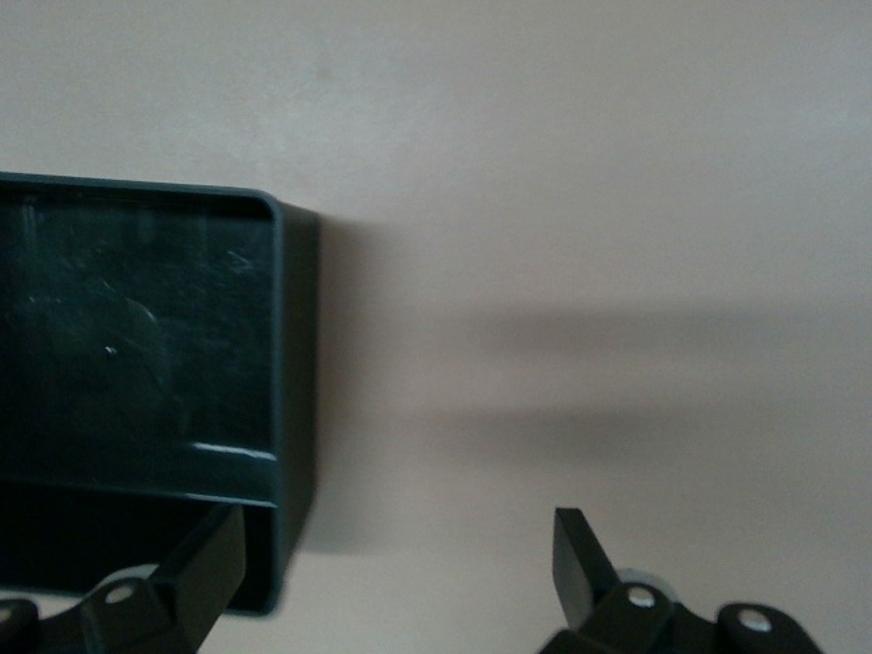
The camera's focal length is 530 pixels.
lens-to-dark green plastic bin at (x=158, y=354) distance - 37 cm.
